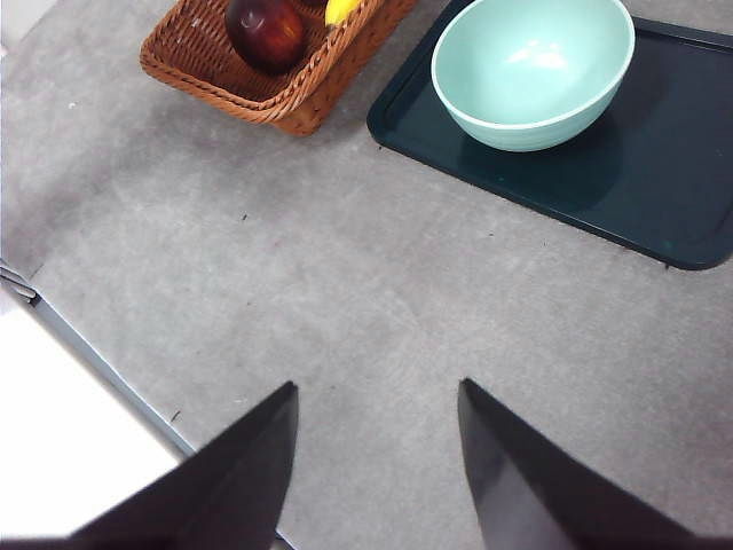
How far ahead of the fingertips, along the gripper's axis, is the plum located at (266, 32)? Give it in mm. approximately 361 millimeters
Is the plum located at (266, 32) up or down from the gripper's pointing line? up
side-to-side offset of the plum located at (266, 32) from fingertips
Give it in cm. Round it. left by 9 centimeters
